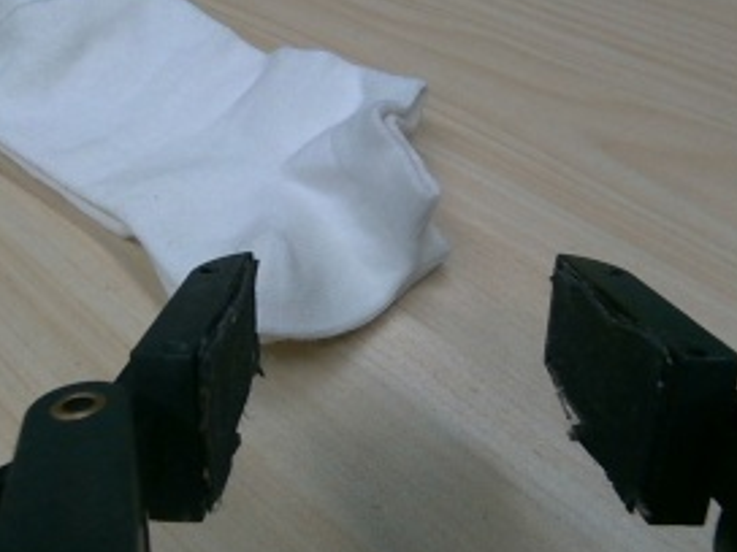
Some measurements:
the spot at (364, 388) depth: 13 centimetres
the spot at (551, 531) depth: 12 centimetres
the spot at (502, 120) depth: 19 centimetres
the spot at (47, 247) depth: 16 centimetres
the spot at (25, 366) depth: 14 centimetres
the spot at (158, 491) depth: 7 centimetres
